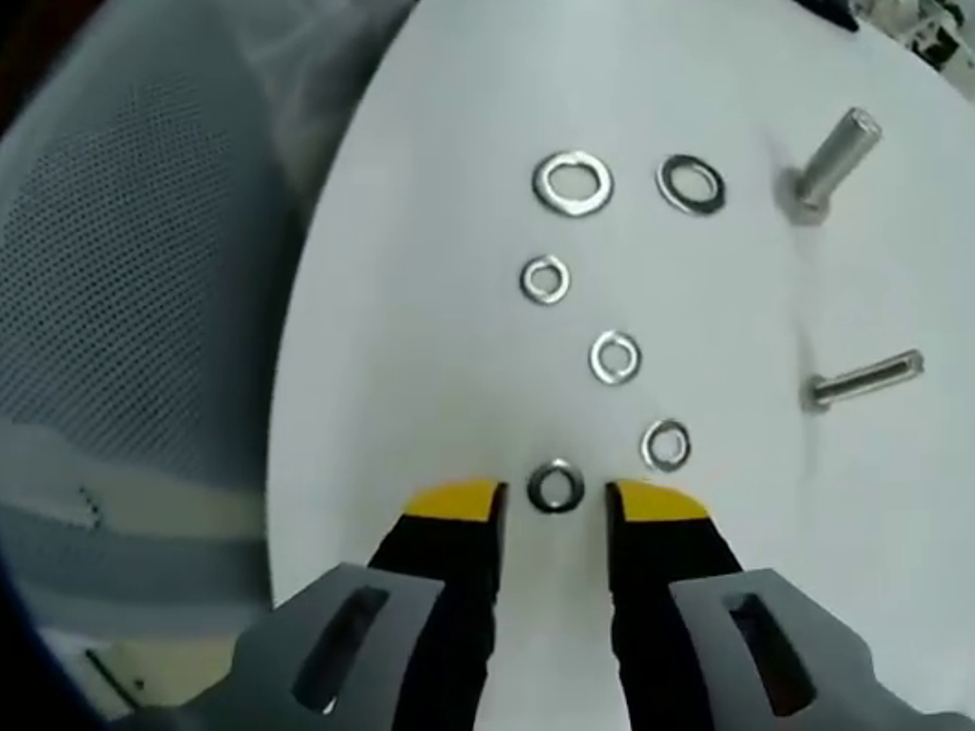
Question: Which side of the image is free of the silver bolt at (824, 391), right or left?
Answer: Left

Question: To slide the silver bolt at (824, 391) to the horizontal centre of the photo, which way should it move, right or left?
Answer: Left

